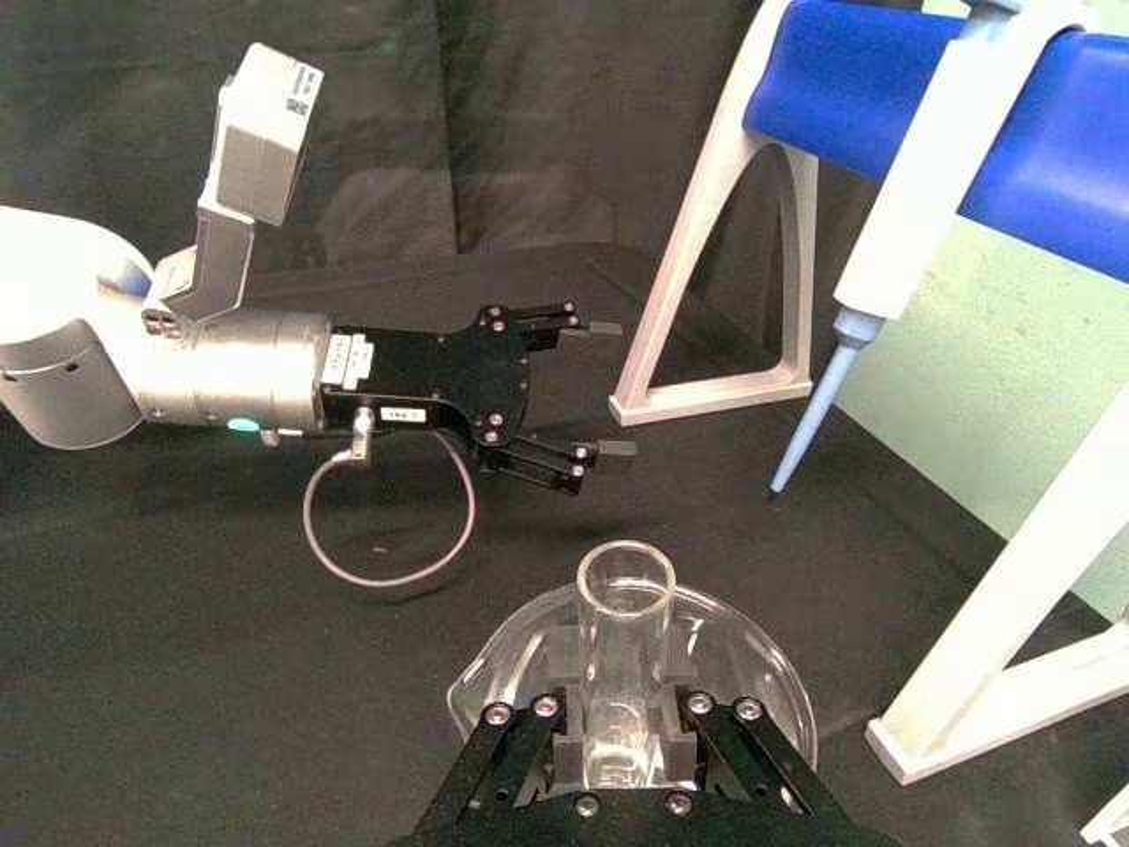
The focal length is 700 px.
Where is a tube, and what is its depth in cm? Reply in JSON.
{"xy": [625, 581], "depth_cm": 14.2}
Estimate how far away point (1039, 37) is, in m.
0.24
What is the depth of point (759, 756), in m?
0.13
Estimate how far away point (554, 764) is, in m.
0.14
